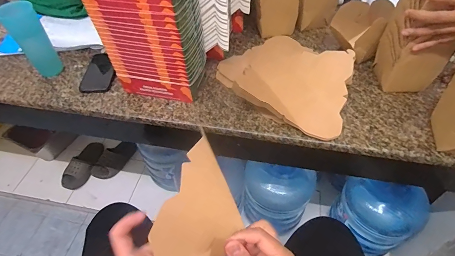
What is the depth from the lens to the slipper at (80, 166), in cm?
145.0
